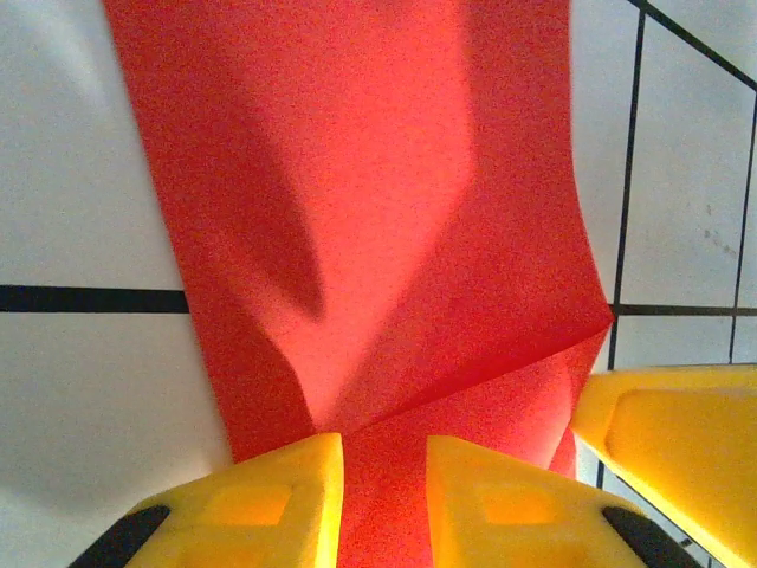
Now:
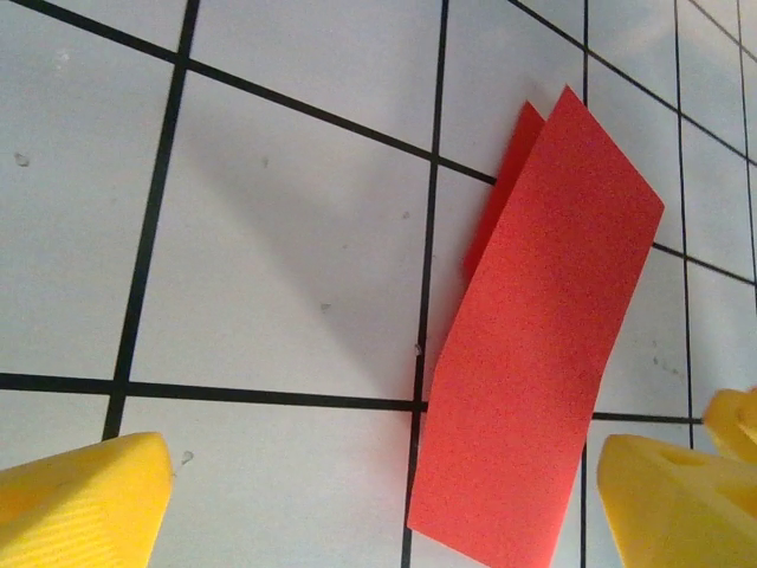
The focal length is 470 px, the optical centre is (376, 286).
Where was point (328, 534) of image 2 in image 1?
hidden
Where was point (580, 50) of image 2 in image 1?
out of view
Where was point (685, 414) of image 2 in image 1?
[730, 304]
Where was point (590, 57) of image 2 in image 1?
out of view
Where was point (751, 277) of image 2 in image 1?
out of view
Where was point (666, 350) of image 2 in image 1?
[720, 219]
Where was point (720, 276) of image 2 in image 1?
out of view
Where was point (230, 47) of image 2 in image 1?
out of view
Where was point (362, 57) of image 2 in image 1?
out of view
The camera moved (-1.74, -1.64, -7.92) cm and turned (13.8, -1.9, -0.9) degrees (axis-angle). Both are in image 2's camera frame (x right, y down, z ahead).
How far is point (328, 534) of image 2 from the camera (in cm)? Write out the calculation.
Match in image 1: hidden, so can't triangulate
Depth: about 15.1 cm
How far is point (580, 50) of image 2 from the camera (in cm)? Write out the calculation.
Match in image 1: out of view, so can't triangulate
Depth: about 25.9 cm
